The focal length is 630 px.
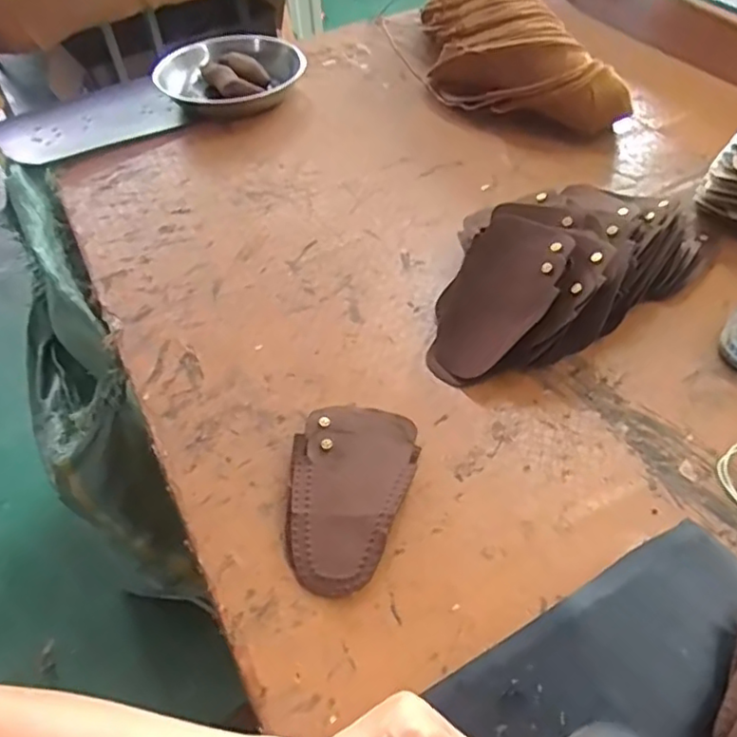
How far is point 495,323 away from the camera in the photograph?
20.58 inches

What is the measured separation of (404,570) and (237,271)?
0.36 m

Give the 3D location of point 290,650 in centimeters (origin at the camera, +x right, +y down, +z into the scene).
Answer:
(-5.0, 17.8, 39.7)

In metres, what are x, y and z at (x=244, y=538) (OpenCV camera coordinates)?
(-0.089, 0.122, 0.449)

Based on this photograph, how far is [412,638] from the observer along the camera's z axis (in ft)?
1.31

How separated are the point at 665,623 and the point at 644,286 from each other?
28.6 cm

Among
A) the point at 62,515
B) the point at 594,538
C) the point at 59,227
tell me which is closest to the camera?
the point at 594,538

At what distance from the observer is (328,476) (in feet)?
1.54

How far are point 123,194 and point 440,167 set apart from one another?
1.228 ft

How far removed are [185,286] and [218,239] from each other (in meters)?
0.08

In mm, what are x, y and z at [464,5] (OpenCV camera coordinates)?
(130, -489, 845)

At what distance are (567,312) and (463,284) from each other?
0.10 m

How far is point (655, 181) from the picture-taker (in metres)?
0.71

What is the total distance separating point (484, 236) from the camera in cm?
56.2

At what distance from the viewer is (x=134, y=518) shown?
0.76 metres

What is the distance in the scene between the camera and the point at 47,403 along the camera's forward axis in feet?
2.52

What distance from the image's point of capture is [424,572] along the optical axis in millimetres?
428

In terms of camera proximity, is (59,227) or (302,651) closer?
(302,651)

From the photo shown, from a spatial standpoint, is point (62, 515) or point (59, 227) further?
point (62, 515)

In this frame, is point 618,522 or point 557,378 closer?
point 618,522

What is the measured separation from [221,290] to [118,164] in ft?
0.94

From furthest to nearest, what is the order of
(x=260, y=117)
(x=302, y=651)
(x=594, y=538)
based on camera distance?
1. (x=260, y=117)
2. (x=594, y=538)
3. (x=302, y=651)

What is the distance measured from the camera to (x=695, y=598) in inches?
15.27
